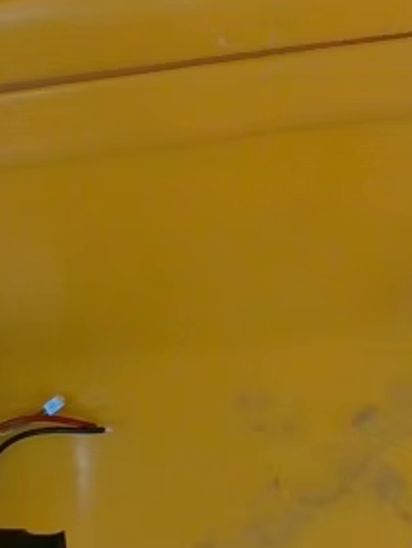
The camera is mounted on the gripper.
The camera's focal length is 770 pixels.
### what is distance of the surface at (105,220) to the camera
22.1 centimetres.

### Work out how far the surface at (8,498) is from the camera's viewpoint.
26.9 centimetres.

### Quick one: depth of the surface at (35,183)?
21.7 centimetres.

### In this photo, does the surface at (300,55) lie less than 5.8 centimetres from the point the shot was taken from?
No.

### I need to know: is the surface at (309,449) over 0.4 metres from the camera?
No.

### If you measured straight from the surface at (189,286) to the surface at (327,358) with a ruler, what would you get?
4.8 centimetres.

